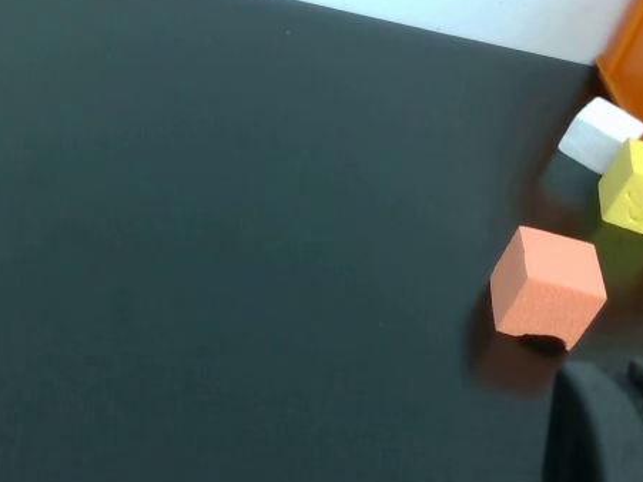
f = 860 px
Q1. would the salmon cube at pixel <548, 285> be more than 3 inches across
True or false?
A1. false

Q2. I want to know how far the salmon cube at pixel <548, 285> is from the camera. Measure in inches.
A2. About 14.8 inches from the camera.

